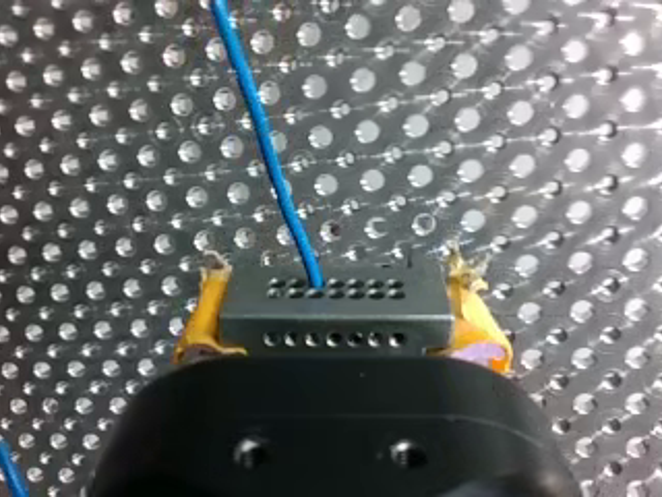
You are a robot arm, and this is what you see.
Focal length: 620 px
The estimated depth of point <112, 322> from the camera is 307mm.
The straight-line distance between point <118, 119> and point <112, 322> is 98mm.
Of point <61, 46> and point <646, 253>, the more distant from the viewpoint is point <61, 46>.
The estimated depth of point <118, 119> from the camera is 283mm.
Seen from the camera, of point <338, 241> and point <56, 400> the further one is point <56, 400>.
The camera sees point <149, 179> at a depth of 286mm.
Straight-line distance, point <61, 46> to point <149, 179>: 70mm.
